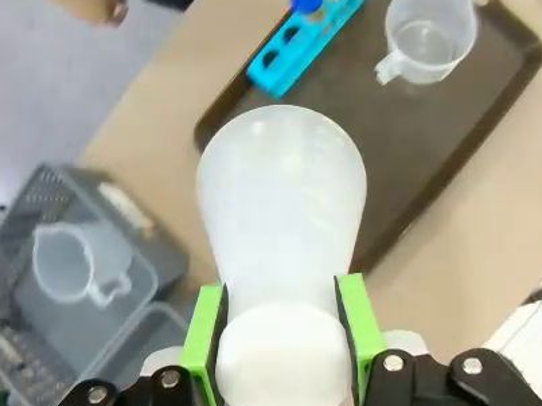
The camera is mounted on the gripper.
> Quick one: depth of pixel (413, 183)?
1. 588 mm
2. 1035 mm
1
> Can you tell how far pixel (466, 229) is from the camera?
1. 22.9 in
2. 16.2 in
1
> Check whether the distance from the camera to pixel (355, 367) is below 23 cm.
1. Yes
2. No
1
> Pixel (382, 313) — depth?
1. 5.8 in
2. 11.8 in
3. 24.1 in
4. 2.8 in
3
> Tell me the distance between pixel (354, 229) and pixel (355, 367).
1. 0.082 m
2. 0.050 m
1
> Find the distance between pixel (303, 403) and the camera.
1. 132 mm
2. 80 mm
1
